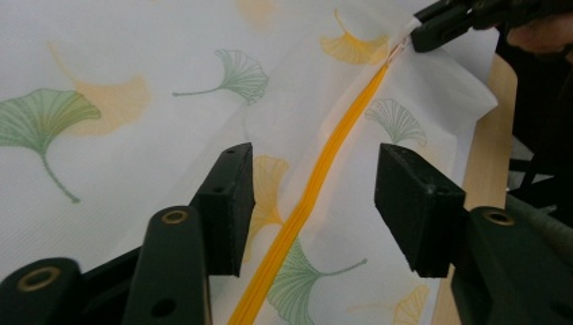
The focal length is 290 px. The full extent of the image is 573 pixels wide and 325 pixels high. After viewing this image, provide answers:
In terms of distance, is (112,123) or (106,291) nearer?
(106,291)

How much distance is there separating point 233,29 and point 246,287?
6.74 inches

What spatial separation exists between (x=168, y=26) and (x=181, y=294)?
0.186 m

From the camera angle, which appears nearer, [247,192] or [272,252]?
[247,192]

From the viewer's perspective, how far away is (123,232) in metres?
0.130

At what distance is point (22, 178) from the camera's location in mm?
126

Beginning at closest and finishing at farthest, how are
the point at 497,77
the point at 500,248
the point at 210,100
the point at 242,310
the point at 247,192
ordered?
the point at 500,248
the point at 247,192
the point at 242,310
the point at 210,100
the point at 497,77

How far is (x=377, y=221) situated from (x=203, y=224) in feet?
0.443

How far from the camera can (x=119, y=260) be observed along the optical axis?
6.9 cm

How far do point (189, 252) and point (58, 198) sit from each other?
10.4 centimetres

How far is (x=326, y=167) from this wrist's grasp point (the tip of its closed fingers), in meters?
0.073

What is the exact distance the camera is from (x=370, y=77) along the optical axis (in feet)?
0.781

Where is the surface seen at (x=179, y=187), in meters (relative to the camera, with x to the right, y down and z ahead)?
(-0.053, 0.013, 0.147)

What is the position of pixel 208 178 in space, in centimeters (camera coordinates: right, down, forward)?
(-2.2, 0.5, 8.5)

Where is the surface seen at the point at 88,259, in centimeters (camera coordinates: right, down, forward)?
(-8.2, 4.1, 12.1)

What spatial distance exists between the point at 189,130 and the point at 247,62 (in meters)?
0.068

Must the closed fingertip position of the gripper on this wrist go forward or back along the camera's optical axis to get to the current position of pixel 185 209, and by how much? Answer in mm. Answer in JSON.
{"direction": "back", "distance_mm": 37}

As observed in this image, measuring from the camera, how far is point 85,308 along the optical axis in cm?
6.2

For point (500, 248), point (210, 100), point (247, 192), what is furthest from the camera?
point (210, 100)

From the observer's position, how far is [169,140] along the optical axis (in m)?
0.156

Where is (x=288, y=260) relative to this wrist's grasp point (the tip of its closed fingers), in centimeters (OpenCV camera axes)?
(-0.9, 4.4, 3.7)

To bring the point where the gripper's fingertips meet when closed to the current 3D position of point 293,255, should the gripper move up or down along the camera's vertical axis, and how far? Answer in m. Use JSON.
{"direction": "down", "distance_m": 0.042}

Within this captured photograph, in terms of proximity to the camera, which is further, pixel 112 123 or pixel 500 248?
pixel 112 123

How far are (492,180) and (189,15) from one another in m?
0.300

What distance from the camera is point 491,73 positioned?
1.159ft

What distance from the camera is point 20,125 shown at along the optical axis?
0.134 meters

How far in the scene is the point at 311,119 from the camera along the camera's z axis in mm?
197
